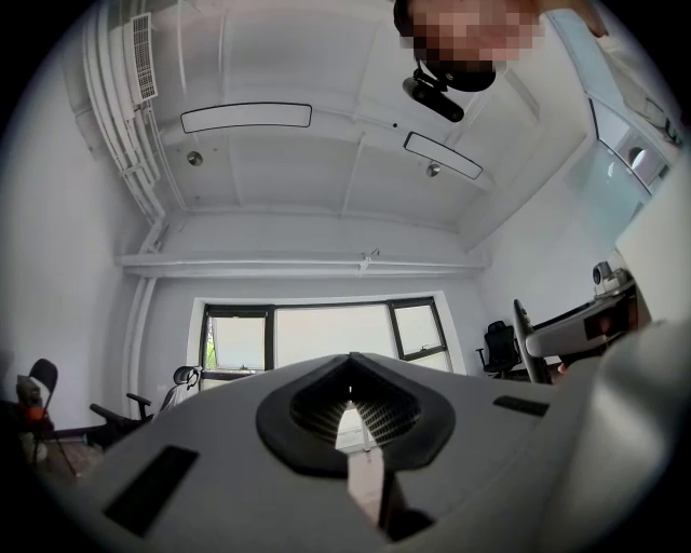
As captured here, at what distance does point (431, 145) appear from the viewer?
4.275 feet

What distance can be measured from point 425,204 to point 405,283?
1.554m

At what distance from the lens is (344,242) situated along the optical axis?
2.232m

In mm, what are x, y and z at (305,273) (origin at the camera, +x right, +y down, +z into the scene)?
(-459, -17, 1753)

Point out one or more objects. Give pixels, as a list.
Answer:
- wide window (323, 336)

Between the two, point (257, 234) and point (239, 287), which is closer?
point (239, 287)

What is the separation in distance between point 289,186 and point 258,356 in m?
2.370

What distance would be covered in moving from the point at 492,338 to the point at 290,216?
3.769m

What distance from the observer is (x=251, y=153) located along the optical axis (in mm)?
1585

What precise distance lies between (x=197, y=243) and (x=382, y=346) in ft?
9.461

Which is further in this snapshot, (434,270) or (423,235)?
(423,235)

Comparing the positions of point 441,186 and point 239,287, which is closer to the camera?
point 239,287

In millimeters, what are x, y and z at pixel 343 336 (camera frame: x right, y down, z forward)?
(-40, 817, 2096)

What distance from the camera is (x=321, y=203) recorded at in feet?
7.928

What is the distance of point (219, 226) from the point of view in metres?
1.884

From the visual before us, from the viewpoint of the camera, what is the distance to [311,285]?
1956 mm

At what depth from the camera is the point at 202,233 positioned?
1761mm

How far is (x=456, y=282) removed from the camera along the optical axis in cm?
259.9
